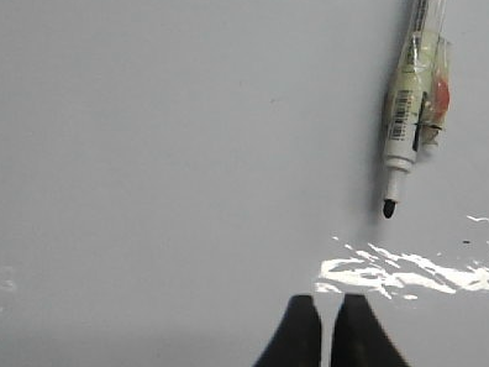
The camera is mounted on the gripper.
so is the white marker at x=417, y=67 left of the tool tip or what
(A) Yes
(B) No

B

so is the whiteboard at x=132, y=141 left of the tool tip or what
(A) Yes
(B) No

A

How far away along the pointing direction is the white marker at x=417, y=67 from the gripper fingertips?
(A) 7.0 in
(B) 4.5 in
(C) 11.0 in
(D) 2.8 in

A

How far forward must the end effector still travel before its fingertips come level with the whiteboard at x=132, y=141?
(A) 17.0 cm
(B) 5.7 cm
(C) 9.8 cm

A

